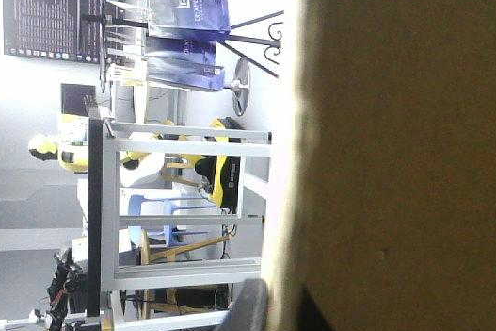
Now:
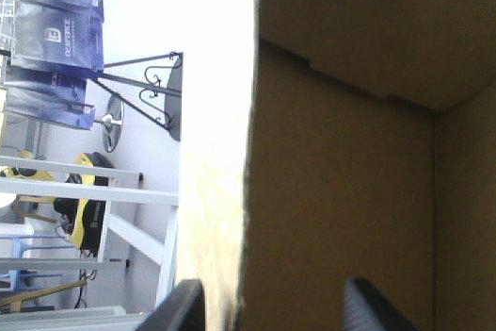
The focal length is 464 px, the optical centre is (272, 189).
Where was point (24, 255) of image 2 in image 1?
[175, 213]
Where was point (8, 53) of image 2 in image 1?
[146, 24]
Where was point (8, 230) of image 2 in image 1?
[160, 194]
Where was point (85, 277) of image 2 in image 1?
[227, 233]
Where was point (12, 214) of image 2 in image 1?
[161, 180]
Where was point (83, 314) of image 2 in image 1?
[227, 263]
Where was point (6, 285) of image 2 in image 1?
[162, 242]
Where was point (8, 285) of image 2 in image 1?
[164, 242]
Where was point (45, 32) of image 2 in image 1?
[176, 0]
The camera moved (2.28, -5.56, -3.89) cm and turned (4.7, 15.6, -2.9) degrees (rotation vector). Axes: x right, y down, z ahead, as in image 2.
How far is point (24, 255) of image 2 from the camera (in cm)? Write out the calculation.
Same point in image 1: (175, 213)
Lens distortion: small
With the camera's turn undone = (175, 213) rotated by (-4.7, -15.6, 2.9) degrees = (28, 247)
Disparity in y = 247 - 255 = -8 px, too small to triangulate
Estimated depth ≈ 427.1 cm
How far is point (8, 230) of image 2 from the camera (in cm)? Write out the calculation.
Same point in image 1: (160, 194)
Lens distortion: small
With the camera's turn undone = (160, 194) rotated by (-4.7, -15.6, 2.9) degrees = (11, 225)
Disparity in y = 225 - 230 = -5 px, too small to triangulate
Estimated depth ≈ 459.1 cm
